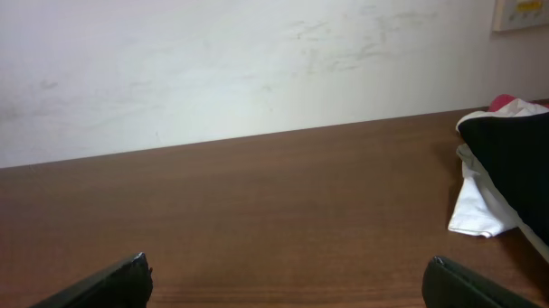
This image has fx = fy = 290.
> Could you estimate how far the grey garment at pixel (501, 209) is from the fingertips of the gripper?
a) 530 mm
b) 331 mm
b)
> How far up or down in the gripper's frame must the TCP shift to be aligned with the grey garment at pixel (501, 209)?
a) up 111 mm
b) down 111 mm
b)
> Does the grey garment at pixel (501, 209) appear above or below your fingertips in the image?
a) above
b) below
a)
